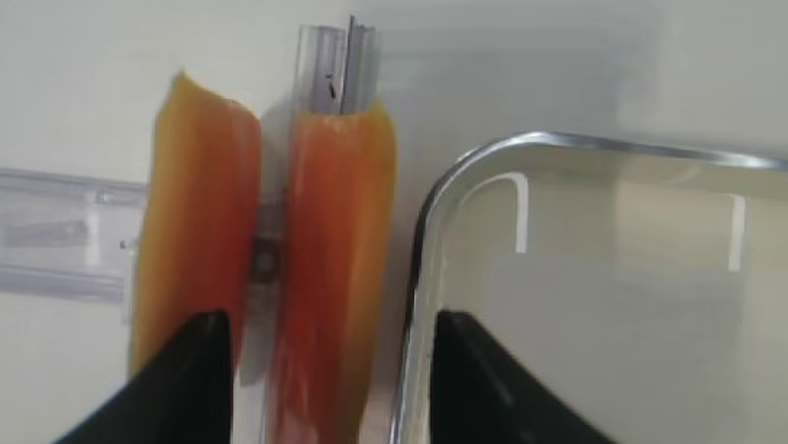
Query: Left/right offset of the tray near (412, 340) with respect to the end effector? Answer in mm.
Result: 24 right
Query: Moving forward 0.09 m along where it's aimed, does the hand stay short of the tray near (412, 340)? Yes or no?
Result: No
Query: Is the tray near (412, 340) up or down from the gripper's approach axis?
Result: down
